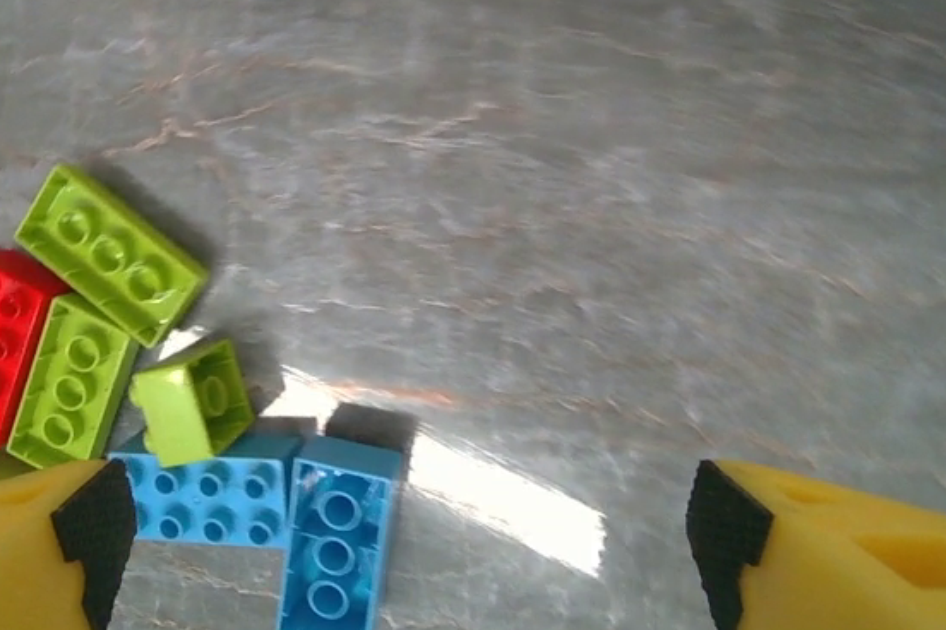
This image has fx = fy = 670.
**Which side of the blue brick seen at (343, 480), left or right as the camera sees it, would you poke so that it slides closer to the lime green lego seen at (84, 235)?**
right

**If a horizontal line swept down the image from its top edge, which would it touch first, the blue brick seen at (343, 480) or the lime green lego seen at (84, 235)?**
the lime green lego

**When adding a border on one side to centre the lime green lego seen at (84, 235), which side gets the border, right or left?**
left

